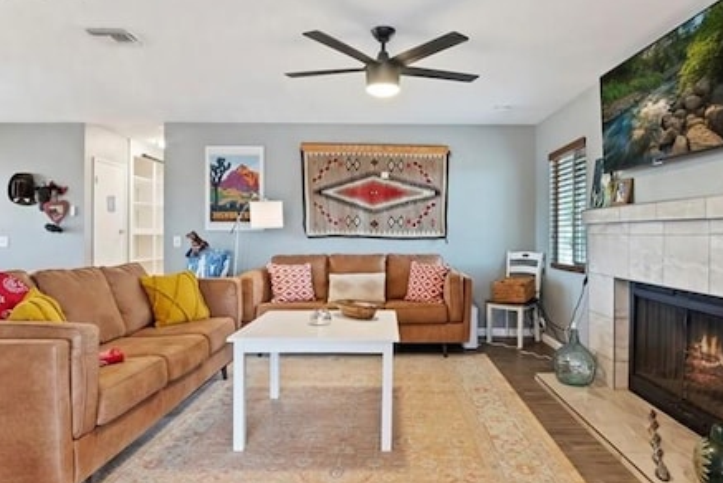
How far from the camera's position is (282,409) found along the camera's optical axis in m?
3.47

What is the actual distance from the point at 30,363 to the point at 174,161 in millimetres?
4250

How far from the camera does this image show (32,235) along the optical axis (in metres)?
6.35

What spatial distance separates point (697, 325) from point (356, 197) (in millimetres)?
3743

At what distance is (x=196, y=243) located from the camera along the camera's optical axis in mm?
5869

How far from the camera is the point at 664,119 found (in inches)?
116

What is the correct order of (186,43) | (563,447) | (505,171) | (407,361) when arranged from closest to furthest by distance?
(563,447) < (186,43) < (407,361) < (505,171)

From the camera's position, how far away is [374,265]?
558 cm

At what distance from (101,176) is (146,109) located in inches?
61.7

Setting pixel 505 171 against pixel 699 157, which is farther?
pixel 505 171

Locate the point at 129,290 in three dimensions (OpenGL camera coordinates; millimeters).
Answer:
(-1662, -351, -3823)

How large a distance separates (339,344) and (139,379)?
1008mm

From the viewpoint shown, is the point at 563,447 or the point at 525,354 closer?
the point at 563,447

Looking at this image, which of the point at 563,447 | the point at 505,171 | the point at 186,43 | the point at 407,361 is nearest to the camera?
the point at 563,447

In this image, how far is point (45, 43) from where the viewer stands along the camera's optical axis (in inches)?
142

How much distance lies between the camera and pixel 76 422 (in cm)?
219

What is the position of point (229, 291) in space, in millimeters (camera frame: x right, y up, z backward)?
(-1064, -408, -4258)

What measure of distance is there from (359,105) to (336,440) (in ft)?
10.7

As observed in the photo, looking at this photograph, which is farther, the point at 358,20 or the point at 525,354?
the point at 525,354

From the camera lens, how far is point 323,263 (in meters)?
5.65

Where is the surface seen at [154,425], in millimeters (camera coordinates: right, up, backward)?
(-1255, -1125, -3236)

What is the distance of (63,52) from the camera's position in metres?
3.77

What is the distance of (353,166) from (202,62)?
2.32 meters
